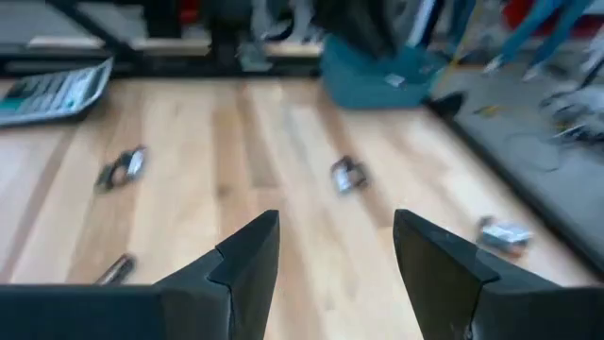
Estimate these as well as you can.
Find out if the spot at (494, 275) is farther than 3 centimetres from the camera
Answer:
Yep
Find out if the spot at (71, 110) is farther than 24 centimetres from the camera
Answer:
Yep
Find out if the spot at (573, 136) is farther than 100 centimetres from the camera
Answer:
Yep
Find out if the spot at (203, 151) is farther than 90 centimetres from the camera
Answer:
Nope
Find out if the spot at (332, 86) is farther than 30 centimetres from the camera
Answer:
Yep
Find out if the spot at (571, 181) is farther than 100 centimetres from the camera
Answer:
Yep
